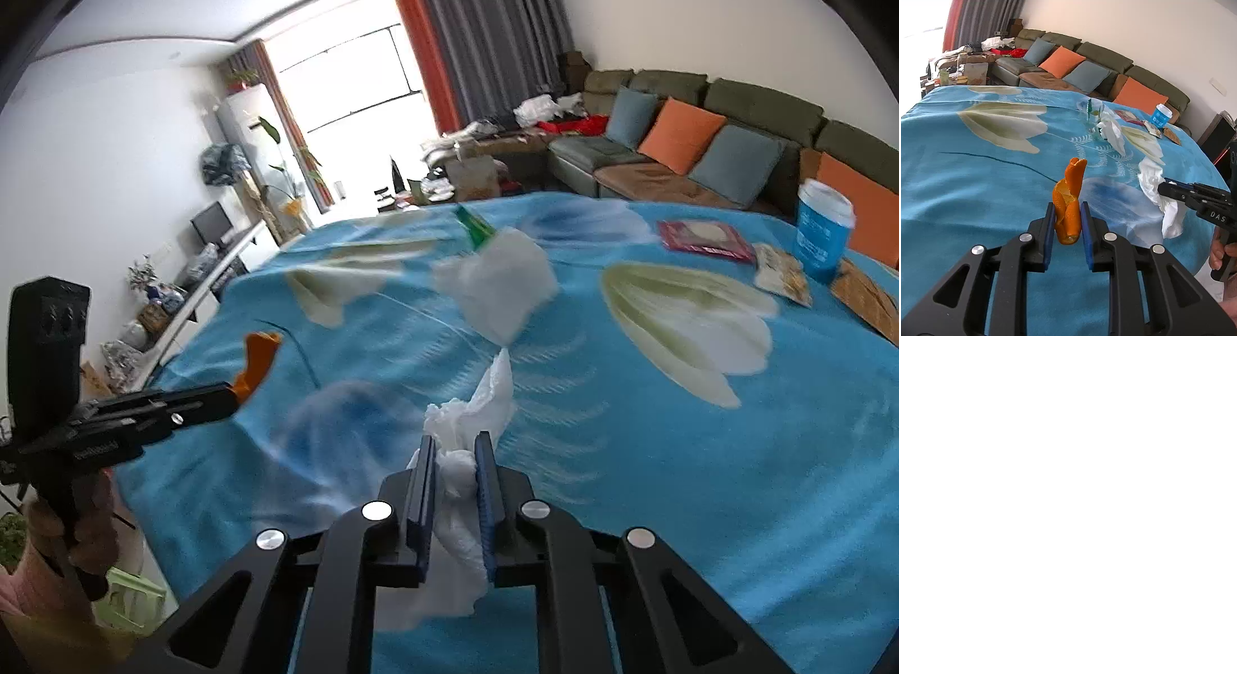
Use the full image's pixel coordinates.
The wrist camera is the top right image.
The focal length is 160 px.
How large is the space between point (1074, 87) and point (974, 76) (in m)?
0.898

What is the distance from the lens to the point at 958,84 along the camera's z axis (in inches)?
23.53

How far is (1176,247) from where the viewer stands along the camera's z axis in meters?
0.154

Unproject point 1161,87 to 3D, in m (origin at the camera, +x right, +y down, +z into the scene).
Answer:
(0.795, -0.683, 1.063)

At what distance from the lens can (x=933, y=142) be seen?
13.4 centimetres

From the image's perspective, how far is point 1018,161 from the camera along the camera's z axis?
16.5 centimetres

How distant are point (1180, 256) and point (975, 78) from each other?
108.7 centimetres

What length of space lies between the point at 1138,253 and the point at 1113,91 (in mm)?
1464

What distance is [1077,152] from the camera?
0.207m

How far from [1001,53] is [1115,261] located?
2.415 m

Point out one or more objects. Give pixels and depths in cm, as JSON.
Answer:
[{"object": "table", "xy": [961, 181], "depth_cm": 12.2}]

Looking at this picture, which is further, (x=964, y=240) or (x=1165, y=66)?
(x=1165, y=66)

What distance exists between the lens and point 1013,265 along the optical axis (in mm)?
56

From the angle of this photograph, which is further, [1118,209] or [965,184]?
[1118,209]

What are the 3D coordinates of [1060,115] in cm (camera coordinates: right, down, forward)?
(-1.4, -8.9, 25.8)

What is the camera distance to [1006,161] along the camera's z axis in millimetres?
158

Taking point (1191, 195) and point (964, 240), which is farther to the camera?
point (1191, 195)

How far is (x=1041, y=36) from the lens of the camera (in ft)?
5.385
